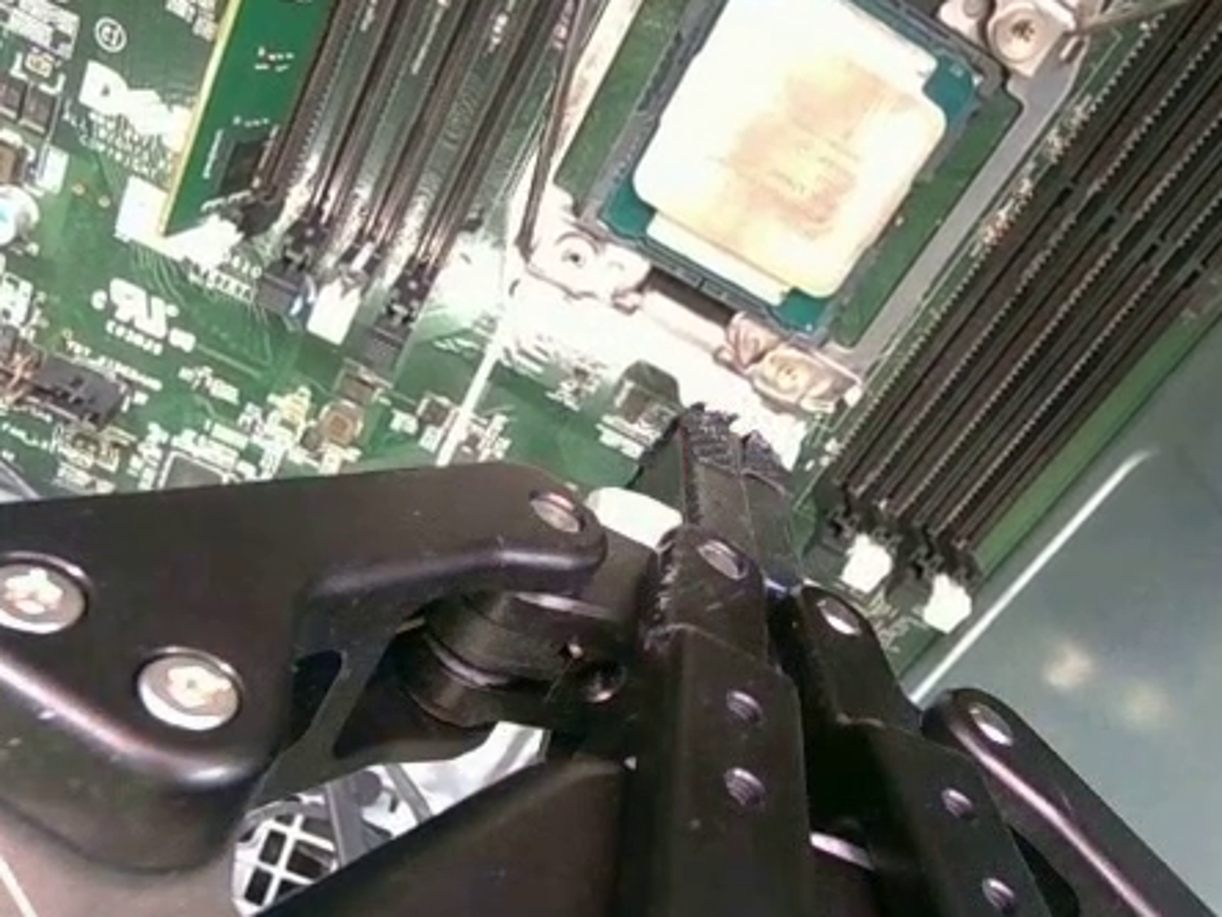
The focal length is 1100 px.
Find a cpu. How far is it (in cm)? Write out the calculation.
Position in the image: (799, 125)
Endpoints: (720, 274), (865, 11)
Size in pixels = √((865 − 720)² + (274 − 11)²) = 300 px
Real size ≈ 4.9 cm
Distance from the camera = focal length × real size ÷ size in pixels = 1100 × 4.9 ÷ 300 = 18.0 cm
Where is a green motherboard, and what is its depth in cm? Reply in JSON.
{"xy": [172, 224], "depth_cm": 17.1}
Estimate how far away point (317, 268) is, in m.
0.196
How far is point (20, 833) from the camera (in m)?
0.065
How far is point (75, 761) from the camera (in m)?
0.063
